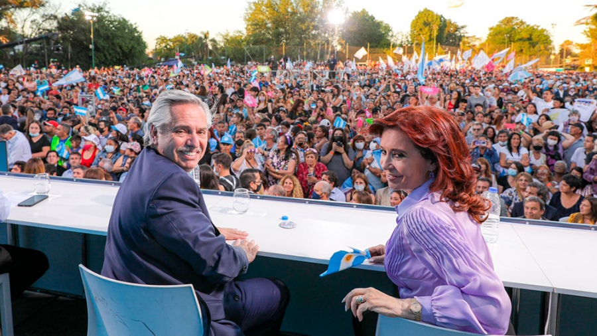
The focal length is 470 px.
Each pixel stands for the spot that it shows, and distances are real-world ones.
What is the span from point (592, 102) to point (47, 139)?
9.99 m

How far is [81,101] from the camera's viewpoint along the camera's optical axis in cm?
1493

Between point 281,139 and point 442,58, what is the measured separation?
913 inches

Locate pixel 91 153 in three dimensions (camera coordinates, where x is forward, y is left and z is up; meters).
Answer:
(6.95, 3.07, 0.22)

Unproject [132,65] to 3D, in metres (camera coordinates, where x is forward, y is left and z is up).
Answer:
(45.84, 16.28, 10.04)

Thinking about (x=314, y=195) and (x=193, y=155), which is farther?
(x=314, y=195)

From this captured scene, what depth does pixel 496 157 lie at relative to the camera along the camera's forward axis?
23.0ft

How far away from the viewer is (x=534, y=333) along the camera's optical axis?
2.52m

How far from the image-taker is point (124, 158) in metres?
6.56

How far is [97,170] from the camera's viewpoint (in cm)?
512

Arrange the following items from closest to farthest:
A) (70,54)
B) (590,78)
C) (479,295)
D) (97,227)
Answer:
(479,295)
(97,227)
(590,78)
(70,54)

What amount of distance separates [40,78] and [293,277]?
20082 mm

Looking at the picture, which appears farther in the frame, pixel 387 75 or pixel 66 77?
pixel 387 75

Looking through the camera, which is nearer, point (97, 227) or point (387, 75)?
point (97, 227)

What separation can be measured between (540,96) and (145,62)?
132 ft

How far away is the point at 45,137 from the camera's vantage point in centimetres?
766

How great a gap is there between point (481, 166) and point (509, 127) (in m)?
2.56

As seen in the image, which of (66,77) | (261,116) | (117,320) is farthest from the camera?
(66,77)

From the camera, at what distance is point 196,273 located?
5.60 ft

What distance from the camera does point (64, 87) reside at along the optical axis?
17.0 m

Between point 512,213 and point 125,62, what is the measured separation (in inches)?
1799

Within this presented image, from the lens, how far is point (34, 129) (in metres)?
7.62

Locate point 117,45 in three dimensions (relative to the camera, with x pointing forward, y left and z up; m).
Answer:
(43.94, 17.04, 11.49)
